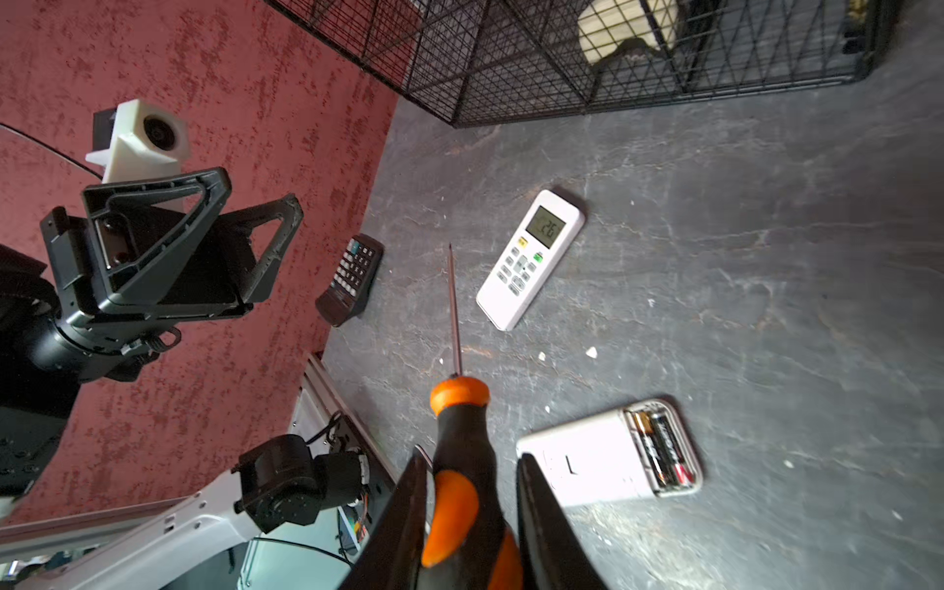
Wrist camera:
From the image, estimate how long the white remote control at <548, 228> really is.
Answer:
Approximately 13.0 cm
In terms of distance to the camera, which is greater: the screwdriver at <470, 551> or the white remote control at <548, 228>?
Answer:
The white remote control
